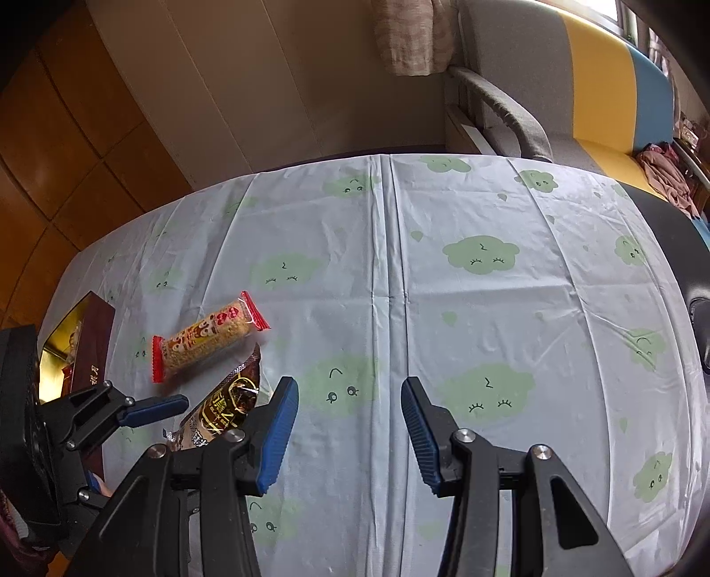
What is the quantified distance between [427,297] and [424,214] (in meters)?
0.095

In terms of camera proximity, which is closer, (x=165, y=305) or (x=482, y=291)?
(x=482, y=291)

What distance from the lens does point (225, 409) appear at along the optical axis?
0.164m

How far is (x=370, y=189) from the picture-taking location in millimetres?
283

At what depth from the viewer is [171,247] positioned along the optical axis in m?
0.324

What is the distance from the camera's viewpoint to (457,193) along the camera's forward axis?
10.15 inches

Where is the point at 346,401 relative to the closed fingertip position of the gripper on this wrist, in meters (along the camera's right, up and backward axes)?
(-0.003, -0.026, -0.052)

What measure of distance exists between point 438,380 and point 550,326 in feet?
0.342

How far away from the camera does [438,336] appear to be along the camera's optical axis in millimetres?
192

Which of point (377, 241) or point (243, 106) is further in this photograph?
point (243, 106)

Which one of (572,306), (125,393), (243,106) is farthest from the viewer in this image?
(243,106)

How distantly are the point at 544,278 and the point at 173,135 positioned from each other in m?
1.615

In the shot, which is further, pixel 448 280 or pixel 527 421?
pixel 448 280

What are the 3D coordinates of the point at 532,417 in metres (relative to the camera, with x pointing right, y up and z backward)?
(0.126, -0.074, -0.146)

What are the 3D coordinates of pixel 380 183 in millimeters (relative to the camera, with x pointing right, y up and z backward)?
(36, 144, -286)

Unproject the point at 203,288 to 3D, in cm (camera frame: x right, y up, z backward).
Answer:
(-15.6, 2.3, -26.5)

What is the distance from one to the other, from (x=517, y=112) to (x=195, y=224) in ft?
2.078

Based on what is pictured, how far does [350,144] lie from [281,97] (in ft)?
1.307

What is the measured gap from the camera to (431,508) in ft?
0.436

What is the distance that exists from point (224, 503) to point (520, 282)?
23.9 centimetres

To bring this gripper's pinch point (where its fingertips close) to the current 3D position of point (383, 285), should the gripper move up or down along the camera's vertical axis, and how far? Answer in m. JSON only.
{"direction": "up", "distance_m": 0.057}

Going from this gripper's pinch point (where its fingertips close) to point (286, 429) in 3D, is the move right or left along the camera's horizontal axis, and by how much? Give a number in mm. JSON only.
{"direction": "left", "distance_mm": 24}

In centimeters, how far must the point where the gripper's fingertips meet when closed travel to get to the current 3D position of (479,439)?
6.9

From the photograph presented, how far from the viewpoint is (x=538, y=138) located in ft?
1.128

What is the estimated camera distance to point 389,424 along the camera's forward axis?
168mm

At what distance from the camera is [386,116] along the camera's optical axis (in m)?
0.963

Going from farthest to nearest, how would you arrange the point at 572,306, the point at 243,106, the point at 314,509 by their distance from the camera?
the point at 243,106, the point at 572,306, the point at 314,509
